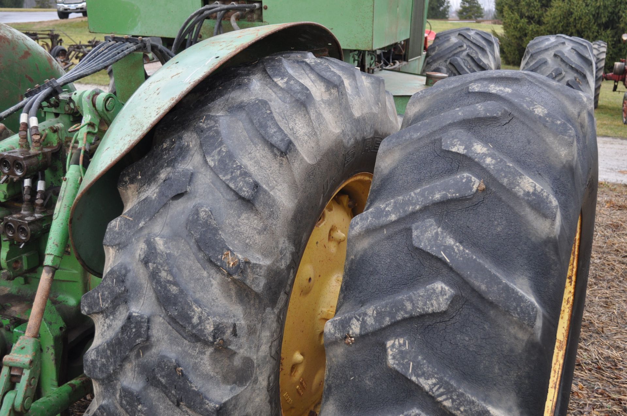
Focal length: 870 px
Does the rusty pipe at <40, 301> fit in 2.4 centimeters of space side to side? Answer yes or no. no
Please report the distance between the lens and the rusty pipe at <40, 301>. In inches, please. 101.4 inches
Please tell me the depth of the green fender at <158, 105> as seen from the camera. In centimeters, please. 245.7 centimeters
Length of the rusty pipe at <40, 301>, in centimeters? 22.0 centimeters
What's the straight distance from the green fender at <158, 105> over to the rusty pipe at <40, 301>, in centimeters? 69.1 centimeters
